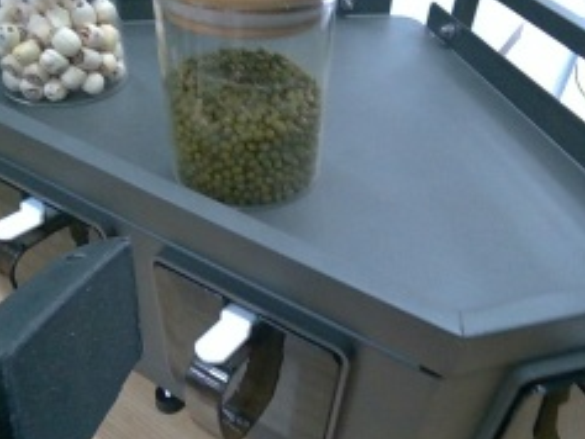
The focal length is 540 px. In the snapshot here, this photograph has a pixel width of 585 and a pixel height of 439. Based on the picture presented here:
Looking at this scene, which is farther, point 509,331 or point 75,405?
point 509,331

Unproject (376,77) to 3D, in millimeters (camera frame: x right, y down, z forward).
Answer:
(51, -85, 321)

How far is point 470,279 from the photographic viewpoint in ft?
0.639

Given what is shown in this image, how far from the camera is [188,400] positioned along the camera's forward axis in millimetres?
196

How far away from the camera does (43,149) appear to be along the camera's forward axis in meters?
0.216

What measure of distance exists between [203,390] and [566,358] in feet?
0.408

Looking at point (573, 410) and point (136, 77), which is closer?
point (573, 410)

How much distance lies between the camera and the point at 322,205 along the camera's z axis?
0.735 ft

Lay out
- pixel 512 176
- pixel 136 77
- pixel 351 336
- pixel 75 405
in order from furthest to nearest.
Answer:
1. pixel 136 77
2. pixel 512 176
3. pixel 351 336
4. pixel 75 405

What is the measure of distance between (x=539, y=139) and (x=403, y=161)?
82 millimetres

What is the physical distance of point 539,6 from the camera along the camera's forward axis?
0.909 feet

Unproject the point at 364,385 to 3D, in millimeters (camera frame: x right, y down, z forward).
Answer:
(25, 58, 184)

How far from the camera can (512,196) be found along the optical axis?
0.236 metres

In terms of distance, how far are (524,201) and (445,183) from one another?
3.5cm

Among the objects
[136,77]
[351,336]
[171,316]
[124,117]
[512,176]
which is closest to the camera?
[351,336]

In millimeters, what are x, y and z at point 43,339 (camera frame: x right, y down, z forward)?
(-31, 15, 69)

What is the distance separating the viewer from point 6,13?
0.810ft

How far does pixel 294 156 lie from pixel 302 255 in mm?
53

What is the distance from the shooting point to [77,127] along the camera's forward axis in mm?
260

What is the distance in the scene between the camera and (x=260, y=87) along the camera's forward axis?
0.609ft

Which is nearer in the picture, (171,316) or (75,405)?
(75,405)

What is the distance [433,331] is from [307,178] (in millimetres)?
93

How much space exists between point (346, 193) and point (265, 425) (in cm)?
10.7
